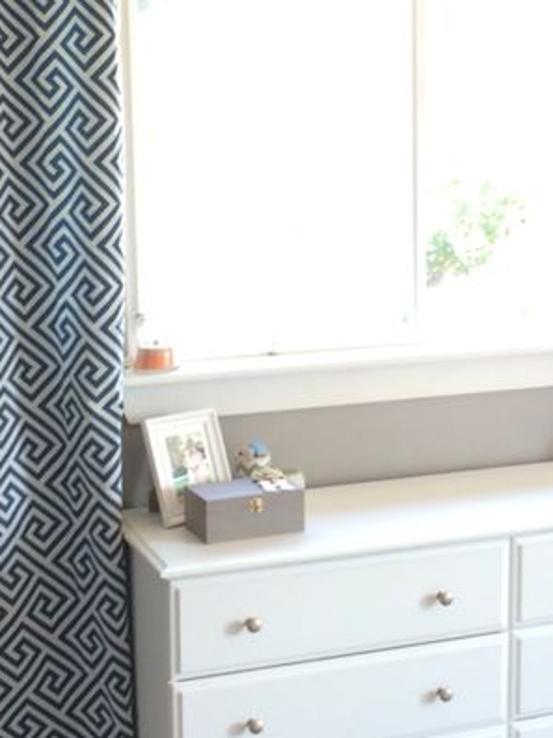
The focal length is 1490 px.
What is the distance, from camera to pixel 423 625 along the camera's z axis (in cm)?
299

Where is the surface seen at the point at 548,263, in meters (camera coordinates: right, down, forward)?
(0.65, -0.25, 3.55)

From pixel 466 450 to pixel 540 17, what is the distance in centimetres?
102

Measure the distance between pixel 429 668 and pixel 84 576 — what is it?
719 millimetres

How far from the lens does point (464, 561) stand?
2.99 meters

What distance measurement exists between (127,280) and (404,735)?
3.60 ft

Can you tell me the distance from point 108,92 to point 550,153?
3.73 ft

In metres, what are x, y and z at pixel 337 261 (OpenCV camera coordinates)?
(0.14, -0.24, 3.37)

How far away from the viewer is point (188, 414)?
10.2 feet

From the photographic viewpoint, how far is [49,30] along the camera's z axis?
9.41 feet

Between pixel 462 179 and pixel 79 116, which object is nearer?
pixel 79 116

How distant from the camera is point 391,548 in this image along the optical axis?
2921mm

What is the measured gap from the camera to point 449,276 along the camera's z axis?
3467mm

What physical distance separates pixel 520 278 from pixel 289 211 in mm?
608

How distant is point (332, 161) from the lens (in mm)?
3326

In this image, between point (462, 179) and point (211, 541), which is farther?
point (462, 179)

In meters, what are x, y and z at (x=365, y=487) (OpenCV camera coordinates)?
(0.20, 0.26, 3.31)

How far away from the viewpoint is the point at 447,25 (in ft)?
11.0

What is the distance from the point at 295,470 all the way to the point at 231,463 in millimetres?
150

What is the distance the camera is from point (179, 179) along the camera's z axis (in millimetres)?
3209
